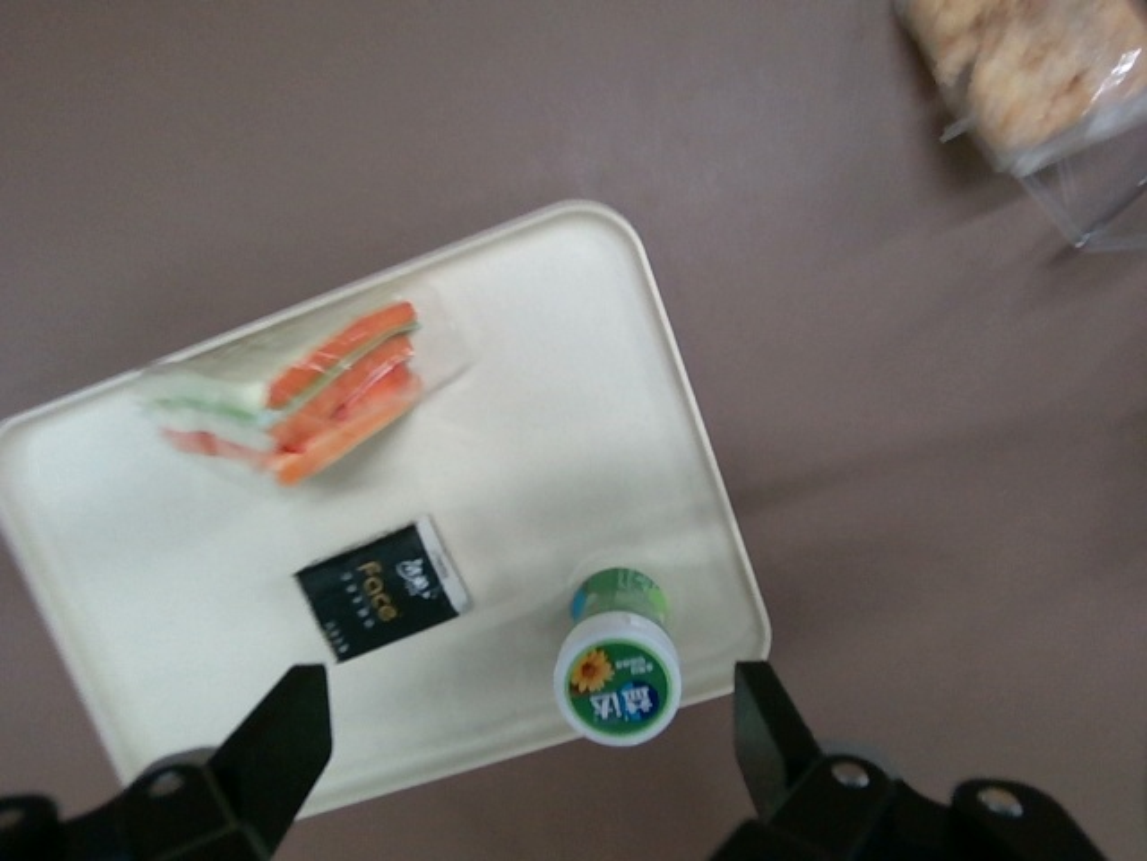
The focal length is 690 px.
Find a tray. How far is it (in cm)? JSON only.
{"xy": [560, 465], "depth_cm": 36.6}
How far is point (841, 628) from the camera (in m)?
0.370
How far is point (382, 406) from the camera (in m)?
0.331
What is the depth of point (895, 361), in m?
0.349
